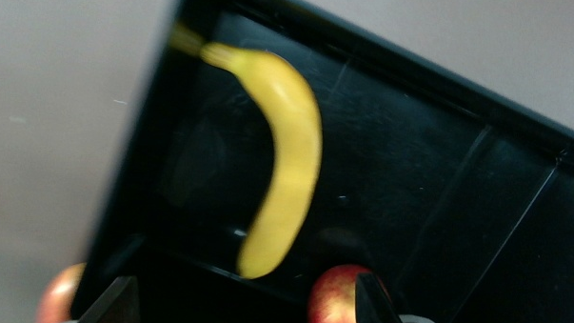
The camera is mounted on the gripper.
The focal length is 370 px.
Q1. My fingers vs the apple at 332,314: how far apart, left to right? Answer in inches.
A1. That's 2.2 in to the right.

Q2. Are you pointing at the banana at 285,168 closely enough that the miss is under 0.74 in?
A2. No.

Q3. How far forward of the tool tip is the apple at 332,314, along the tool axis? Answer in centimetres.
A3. 11.2 cm from the fingertips.

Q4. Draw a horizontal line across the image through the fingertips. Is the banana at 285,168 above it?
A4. Yes.

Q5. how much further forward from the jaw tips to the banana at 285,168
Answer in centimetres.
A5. That'd be 11.4 cm.

